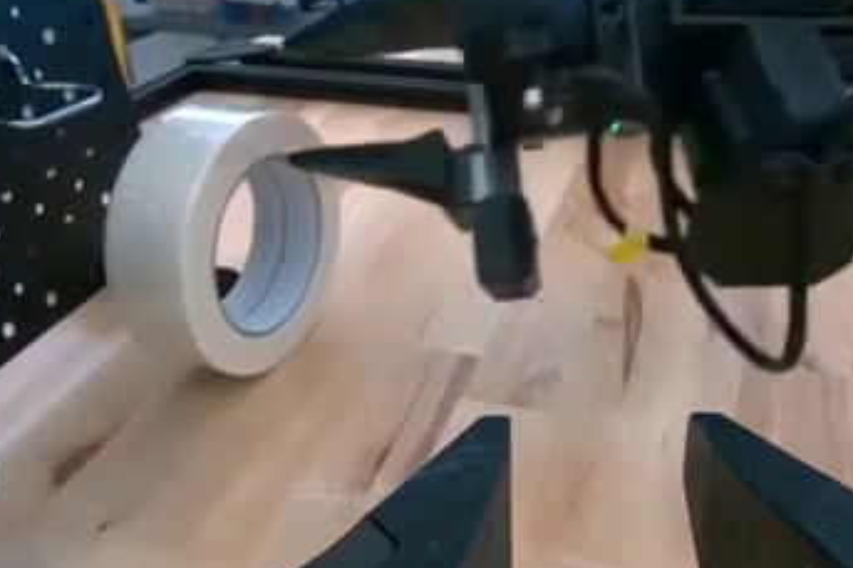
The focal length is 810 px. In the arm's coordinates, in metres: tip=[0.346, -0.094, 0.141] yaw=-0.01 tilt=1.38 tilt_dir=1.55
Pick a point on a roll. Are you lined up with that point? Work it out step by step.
Roll: pixel (212, 152)
Where the gripper would land if lowered vertically: below the image
Offset right in the image ≈ -0.132 m
Offset up in the image ≈ 0.216 m
Image right, in the arm's axes = (cos(yaw), sin(yaw)) = (cos(-0.01), sin(-0.01)) = (1.000, -0.010)
Image up, in the arm's axes = (-sin(yaw), cos(yaw)) = (0.010, 1.000)
Move = offset right * image right + offset up * image up = -0.132 * (1.000, -0.010) + 0.216 * (0.010, 1.000) = (-0.130, 0.217) m
New position = tip + move = (0.346, -0.094) + (-0.130, 0.217) = (0.216, 0.123) m
Distance to move = sqrt((-0.130)^2 + 0.217^2) = 0.253 m
Lined up (within 0.02 m)? 0.253 >= 0.02, so no
